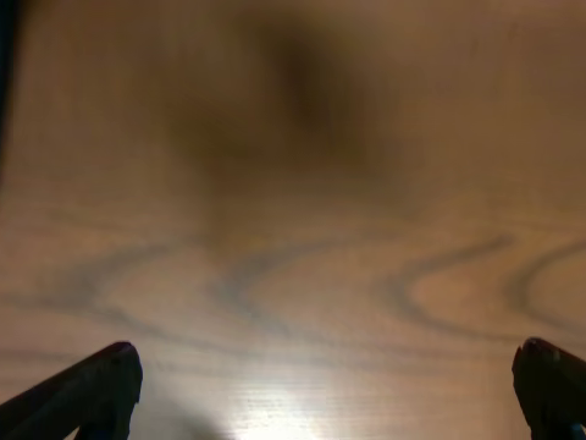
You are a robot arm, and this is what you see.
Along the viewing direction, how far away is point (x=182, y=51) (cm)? 26.9 centimeters
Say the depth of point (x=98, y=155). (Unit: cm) 25.9 centimeters
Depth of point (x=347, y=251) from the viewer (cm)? 27.0 centimeters
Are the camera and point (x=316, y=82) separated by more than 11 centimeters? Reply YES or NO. YES
